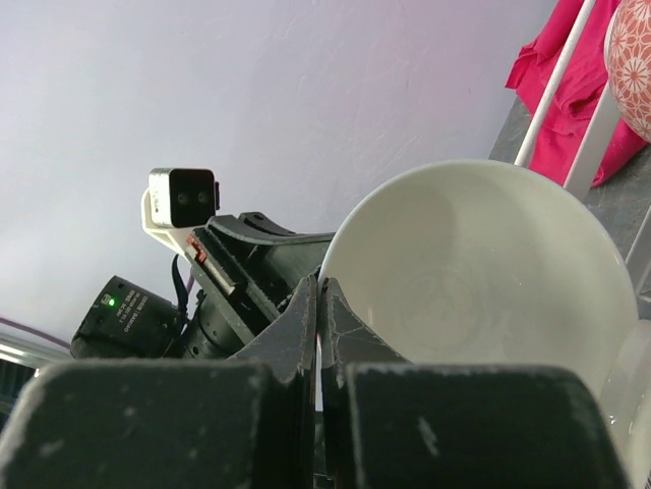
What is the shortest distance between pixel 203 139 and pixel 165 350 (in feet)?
1.497

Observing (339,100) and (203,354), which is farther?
(339,100)

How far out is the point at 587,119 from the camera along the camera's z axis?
0.367 meters

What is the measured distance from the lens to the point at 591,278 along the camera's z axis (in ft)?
0.481

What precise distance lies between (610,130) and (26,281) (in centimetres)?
86.5

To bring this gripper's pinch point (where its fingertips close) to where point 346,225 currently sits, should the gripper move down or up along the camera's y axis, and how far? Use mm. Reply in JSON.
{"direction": "up", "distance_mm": 24}

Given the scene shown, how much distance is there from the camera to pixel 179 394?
33mm

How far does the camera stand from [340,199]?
2.252 ft

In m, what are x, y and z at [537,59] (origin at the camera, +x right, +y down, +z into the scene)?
(0.266, -0.233, 0.493)

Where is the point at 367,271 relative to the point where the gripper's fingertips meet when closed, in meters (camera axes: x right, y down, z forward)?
(0.020, -0.006, 0.018)

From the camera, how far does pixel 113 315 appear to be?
268 millimetres

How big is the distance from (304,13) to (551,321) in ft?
1.972

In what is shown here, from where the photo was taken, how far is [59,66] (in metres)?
0.612

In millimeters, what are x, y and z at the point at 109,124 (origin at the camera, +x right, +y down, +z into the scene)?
(-351, -197, 640)

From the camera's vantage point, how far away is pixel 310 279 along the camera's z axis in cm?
14.1

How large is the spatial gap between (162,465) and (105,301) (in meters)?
0.278

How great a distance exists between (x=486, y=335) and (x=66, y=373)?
17.2 centimetres

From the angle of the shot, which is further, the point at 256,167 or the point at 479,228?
the point at 256,167

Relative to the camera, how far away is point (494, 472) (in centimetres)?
2.9

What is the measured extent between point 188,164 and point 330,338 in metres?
0.638

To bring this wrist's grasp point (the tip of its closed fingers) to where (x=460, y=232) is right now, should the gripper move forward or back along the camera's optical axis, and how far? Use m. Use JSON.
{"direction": "forward", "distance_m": 0.019}

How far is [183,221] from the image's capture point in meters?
0.279

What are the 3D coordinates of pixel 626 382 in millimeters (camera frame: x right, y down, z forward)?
(96, 44, 126)

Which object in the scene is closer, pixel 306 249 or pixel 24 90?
pixel 306 249

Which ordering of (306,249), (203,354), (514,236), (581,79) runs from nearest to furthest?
(514,236) → (306,249) → (203,354) → (581,79)

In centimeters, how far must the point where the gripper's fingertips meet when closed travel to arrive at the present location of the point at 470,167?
7.3

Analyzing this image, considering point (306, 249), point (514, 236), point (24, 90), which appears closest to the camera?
point (514, 236)
